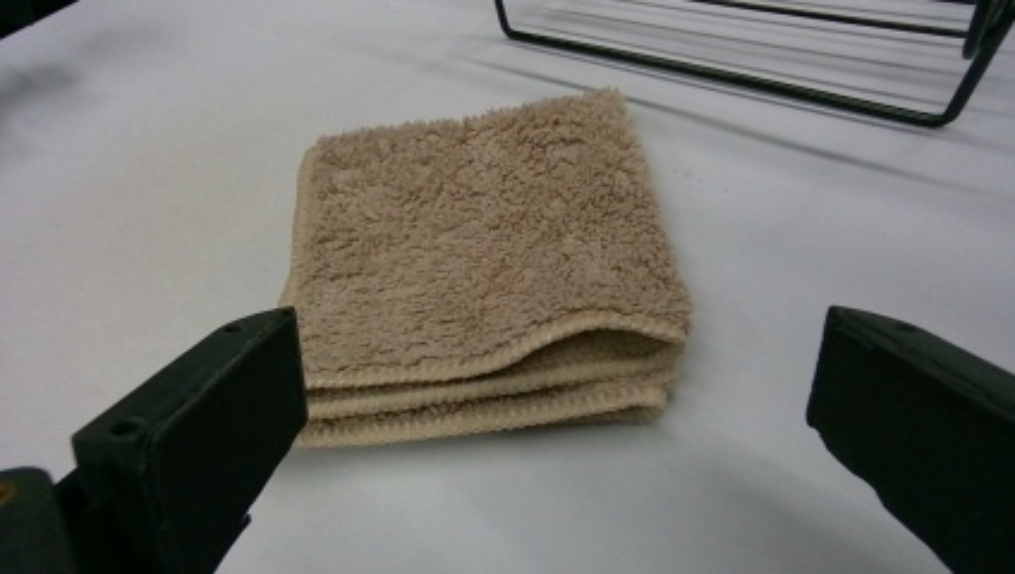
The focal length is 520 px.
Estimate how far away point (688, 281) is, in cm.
15.9
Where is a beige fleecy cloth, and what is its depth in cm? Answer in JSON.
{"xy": [487, 292], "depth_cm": 14.7}
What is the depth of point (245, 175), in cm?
25.1
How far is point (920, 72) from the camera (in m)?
0.191
